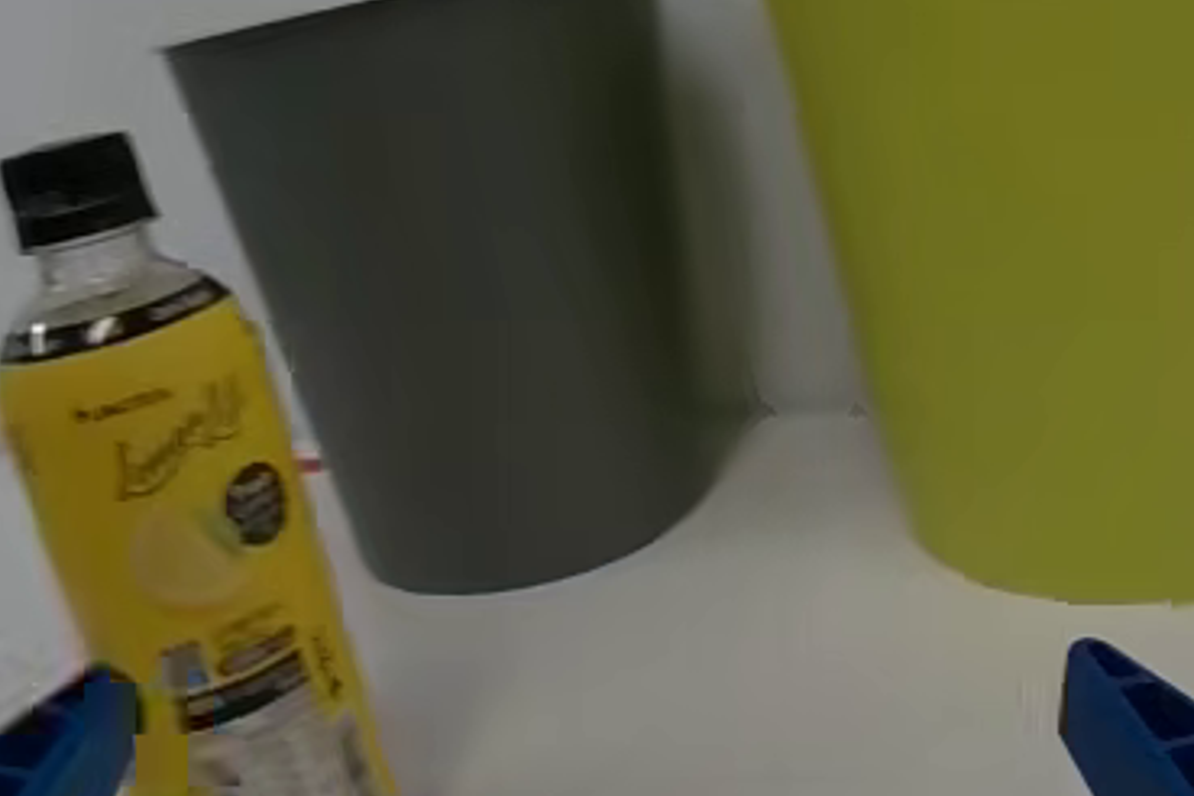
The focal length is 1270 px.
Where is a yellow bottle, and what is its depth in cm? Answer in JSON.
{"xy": [189, 600], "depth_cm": 28.9}
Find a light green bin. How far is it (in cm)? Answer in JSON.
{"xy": [1105, 205], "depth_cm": 35.6}
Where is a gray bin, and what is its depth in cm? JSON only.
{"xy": [457, 257], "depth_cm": 44.9}
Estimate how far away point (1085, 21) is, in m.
0.336
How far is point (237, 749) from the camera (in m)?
0.300
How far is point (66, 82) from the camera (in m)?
0.735
